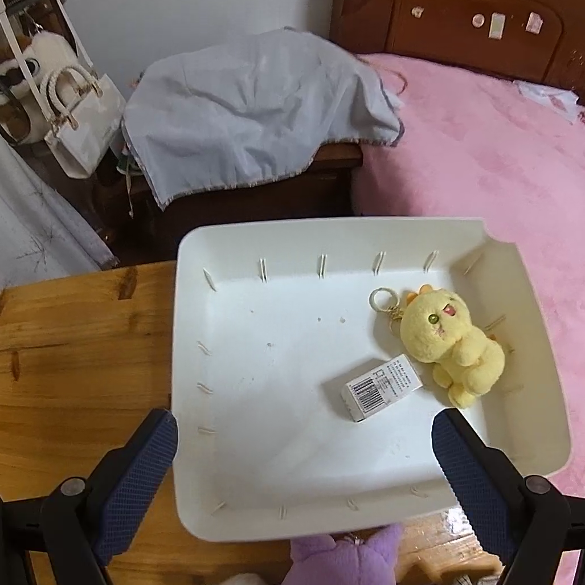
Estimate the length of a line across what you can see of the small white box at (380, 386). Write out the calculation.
Actual span ≈ 3.4 cm
Endpoints: (371, 370), (390, 405)
Span in pixels = √((390 − 371)² + (405 − 370)²) = 40 px
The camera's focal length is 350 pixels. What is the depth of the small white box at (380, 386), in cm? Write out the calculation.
Distance from the camera = focal length × actual span ÷ span in pixels = 350 × 3.4 ÷ 40 = 29.8 cm
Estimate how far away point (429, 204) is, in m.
0.546
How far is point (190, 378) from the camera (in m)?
0.260
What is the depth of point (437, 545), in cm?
25.8
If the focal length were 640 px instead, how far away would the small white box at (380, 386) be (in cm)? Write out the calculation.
Distance from the camera = focal length × actual span ÷ span in pixels = 640 × 3.4 ÷ 40 = 54.4 cm
